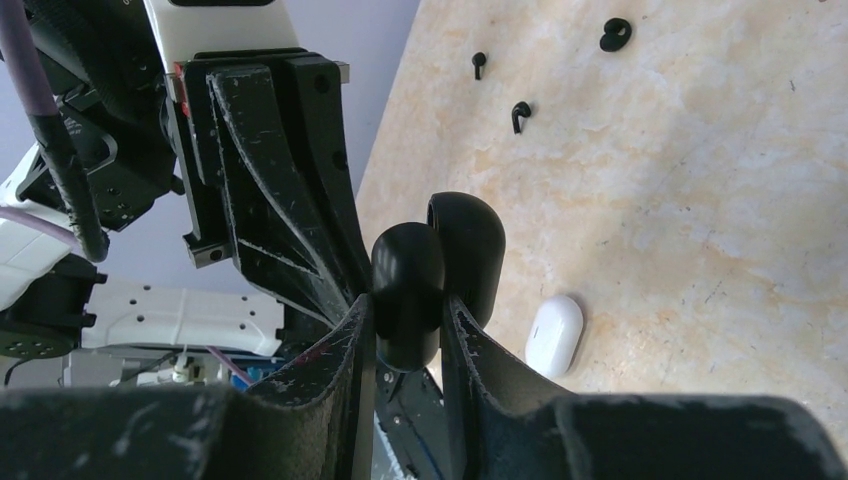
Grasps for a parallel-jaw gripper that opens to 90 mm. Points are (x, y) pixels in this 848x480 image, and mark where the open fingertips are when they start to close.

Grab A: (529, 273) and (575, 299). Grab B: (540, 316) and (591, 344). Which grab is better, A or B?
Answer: B

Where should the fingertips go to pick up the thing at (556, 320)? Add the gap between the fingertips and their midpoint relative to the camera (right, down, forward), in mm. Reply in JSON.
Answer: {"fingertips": [[535, 304], [598, 359]], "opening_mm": 75, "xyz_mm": [112, 69, 343]}

